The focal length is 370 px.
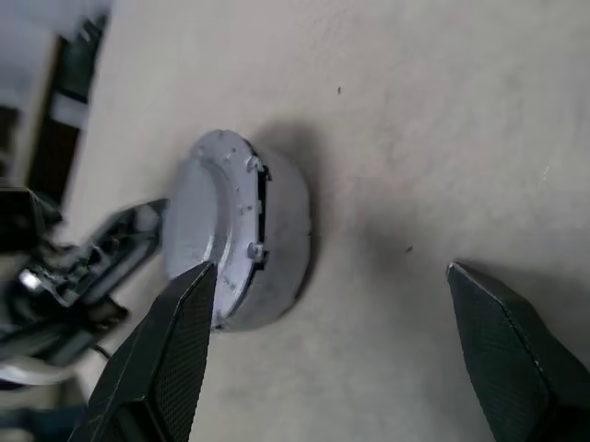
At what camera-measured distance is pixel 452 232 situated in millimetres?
104

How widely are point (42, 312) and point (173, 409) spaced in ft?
0.500

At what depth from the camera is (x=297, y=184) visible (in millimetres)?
143

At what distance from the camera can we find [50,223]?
8.31 inches

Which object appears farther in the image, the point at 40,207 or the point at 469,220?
the point at 40,207

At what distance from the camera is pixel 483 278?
88 millimetres

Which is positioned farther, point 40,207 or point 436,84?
point 40,207

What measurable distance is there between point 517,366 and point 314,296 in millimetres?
78

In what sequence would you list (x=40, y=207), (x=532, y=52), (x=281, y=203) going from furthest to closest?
(x=40, y=207) > (x=281, y=203) > (x=532, y=52)

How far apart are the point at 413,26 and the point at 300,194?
0.240 ft

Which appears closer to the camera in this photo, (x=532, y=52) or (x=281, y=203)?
(x=532, y=52)

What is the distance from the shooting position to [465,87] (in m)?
0.109

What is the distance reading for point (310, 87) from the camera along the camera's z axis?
169mm

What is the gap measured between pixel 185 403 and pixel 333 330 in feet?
0.218

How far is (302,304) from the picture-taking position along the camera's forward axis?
142 millimetres

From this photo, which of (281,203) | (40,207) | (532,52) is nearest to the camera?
(532,52)

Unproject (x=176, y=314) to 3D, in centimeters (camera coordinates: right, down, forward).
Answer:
(-2.3, 1.9, 7.5)

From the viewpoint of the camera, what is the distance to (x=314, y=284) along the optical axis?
5.51 inches

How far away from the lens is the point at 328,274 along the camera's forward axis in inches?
5.34

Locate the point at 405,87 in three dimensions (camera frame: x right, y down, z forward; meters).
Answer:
(0.041, -0.046, 0.127)

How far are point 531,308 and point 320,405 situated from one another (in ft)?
0.261

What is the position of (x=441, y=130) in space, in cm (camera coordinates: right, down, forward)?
(4.7, -2.7, 11.2)

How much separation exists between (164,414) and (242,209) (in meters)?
0.077
